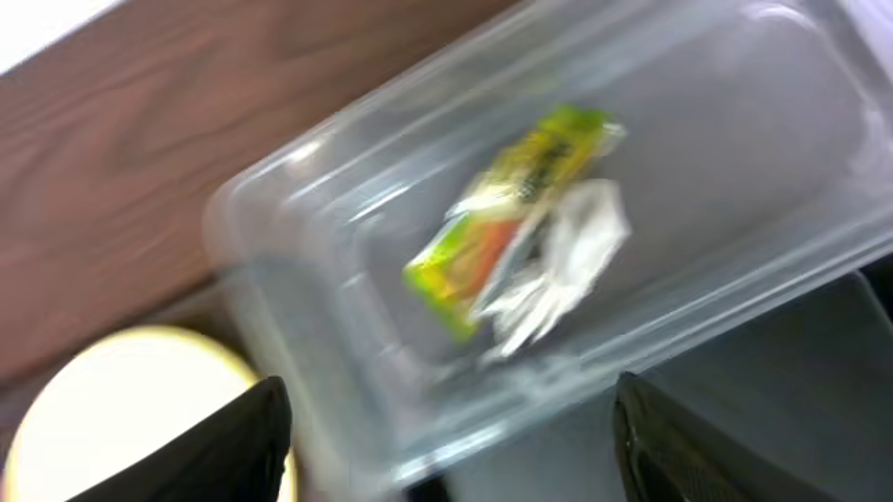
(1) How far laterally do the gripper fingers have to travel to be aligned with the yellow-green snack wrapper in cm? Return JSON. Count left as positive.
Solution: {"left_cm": -2.9}
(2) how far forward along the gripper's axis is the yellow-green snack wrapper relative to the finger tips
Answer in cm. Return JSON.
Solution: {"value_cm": 15.1}
